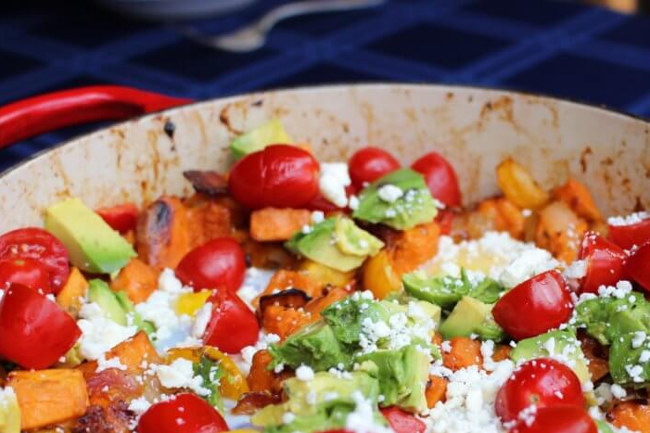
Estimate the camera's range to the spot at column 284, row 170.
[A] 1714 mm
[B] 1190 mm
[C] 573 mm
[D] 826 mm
[C]

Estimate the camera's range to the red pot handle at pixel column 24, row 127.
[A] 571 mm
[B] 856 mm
[A]

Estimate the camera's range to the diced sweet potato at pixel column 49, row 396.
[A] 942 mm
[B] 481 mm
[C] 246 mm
[B]

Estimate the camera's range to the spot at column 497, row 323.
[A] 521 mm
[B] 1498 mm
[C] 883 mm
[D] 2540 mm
[A]

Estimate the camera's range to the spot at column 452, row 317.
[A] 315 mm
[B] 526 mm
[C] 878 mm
[B]

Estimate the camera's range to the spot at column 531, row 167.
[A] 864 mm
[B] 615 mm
[B]

